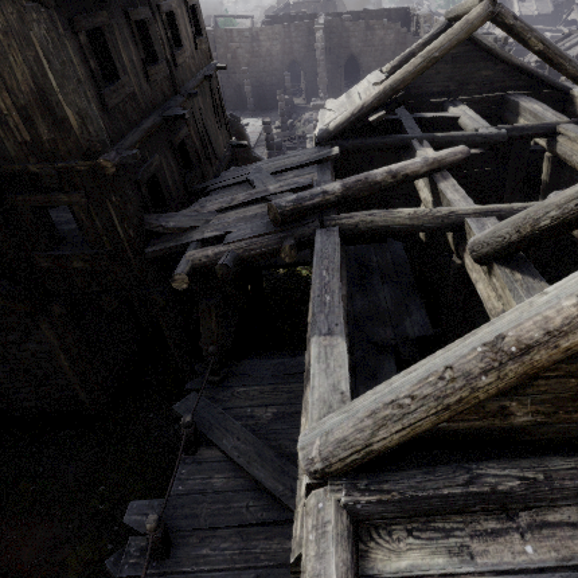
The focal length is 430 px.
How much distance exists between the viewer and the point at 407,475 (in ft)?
10.8

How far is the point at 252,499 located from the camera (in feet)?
22.3

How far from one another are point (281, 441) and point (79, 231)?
7989mm

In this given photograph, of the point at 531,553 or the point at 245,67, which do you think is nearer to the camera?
the point at 531,553

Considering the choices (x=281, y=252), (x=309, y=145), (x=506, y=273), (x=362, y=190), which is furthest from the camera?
(x=309, y=145)

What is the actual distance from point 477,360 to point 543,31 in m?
71.1

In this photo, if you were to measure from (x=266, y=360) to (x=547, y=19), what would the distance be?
7435 cm

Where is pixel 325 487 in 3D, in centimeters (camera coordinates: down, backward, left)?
(146, -336, -30)

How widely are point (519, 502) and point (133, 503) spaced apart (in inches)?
233

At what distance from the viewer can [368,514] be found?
10.6 ft

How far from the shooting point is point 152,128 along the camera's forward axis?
364 inches

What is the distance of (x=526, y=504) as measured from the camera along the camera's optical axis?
123 inches

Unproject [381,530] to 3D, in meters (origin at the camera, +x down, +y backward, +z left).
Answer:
(1.73, -3.23, -0.69)

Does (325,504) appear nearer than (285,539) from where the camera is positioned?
Yes

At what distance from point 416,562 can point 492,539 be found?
22.6 inches

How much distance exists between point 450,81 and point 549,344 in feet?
47.1

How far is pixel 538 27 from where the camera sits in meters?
53.8

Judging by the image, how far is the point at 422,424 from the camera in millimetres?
3025

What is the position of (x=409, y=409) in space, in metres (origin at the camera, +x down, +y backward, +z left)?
(0.84, -3.04, -0.86)

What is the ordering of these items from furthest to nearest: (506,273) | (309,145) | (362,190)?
(309,145)
(362,190)
(506,273)

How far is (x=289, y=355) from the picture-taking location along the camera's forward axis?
10.3 meters

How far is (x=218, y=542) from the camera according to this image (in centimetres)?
644

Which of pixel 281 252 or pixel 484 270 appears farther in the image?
pixel 281 252
